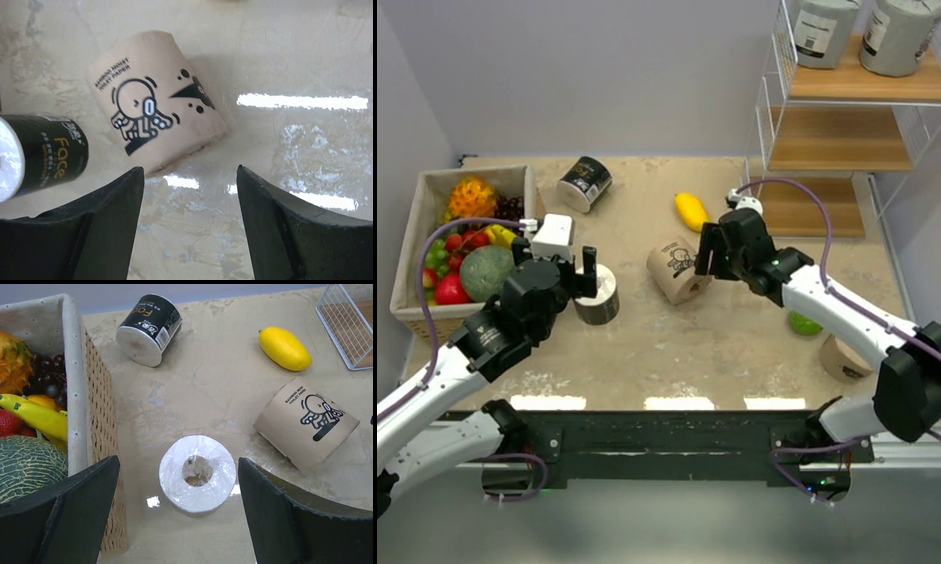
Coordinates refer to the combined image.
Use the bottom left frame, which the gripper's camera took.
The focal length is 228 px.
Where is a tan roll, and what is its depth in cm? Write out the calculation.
Location: (306, 424)
Edge pixels: (273, 396), (334, 449)
Size in pixels = sqrt((334 - 273)^2 + (449 - 396)^2) = 81 px
True size: about 11.1 cm
Depth = focal length * true size / size in pixels = 228 * 11.1 / 81 = 31.2 cm
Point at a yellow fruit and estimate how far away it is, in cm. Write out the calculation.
Location: (284, 347)
Edge pixels: (263, 329), (306, 368)
Size in pixels = sqrt((306 - 263)^2 + (368 - 329)^2) = 58 px
True size: about 11.9 cm
Depth = focal length * true size / size in pixels = 228 * 11.9 / 58 = 46.8 cm
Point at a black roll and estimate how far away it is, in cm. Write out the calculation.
Location: (149, 327)
Edge pixels: (131, 358), (166, 299)
Size in pixels = sqrt((166 - 131)^2 + (358 - 299)^2) = 69 px
True size: about 13.7 cm
Depth = focal length * true size / size in pixels = 228 * 13.7 / 69 = 45.3 cm
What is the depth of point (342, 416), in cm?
31.6
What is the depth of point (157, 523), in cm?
36.0
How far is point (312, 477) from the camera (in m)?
0.385
